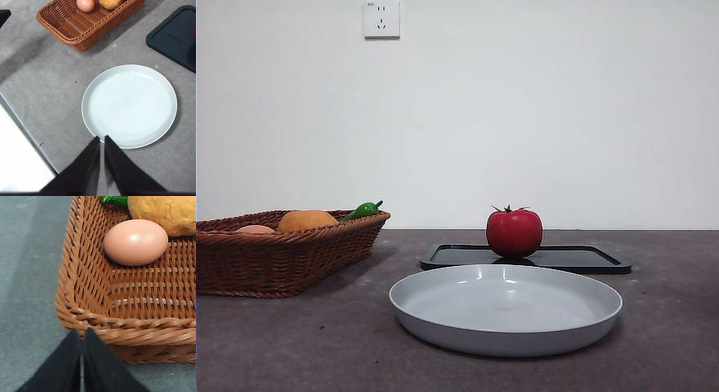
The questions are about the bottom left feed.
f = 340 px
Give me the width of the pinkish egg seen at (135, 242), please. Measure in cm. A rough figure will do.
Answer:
6
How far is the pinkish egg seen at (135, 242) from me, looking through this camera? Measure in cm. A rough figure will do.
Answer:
30
